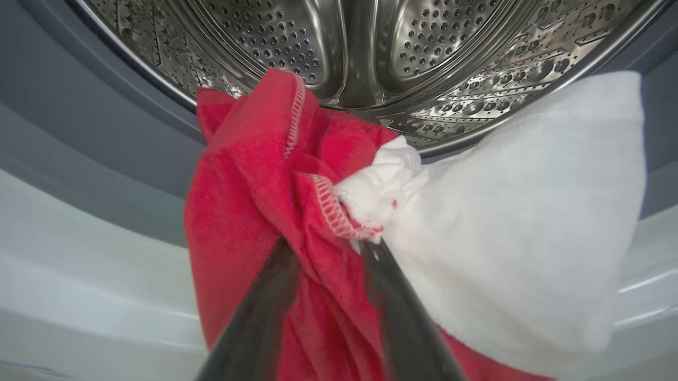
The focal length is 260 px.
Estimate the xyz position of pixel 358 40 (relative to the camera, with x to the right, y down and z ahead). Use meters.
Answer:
(0.027, -0.245, 0.381)

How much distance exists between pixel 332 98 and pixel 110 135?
0.353 meters

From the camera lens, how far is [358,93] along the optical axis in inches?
16.59

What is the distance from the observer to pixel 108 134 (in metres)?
0.119

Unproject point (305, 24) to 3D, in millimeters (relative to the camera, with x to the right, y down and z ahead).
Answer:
(-51, -264, 372)

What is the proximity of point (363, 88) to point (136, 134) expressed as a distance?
14.13 inches

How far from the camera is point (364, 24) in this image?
368mm

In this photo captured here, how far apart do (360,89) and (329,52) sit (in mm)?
73

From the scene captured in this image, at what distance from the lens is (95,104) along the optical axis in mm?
112

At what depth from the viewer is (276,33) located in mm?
379

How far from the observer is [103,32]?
0.129 meters

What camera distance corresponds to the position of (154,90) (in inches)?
5.39

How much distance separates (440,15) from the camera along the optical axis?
0.349 meters
